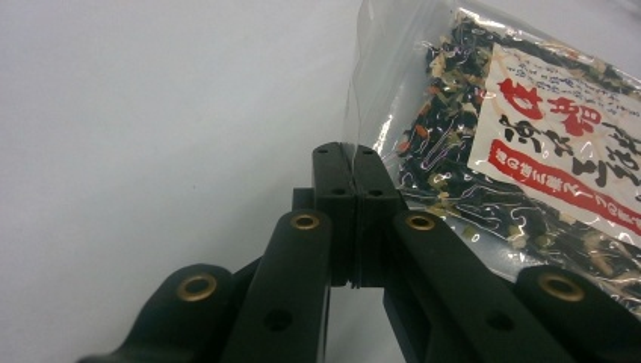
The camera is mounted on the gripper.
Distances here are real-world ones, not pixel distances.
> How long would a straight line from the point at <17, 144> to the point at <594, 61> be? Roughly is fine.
28 centimeters or so.
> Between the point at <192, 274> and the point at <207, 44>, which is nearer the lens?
Pretty sure it's the point at <192, 274>.
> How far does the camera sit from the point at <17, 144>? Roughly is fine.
Roughly 12 centimeters from the viewpoint.
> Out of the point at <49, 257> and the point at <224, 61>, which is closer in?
I'd say the point at <49, 257>.
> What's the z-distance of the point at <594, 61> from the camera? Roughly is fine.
That's 19 centimeters.
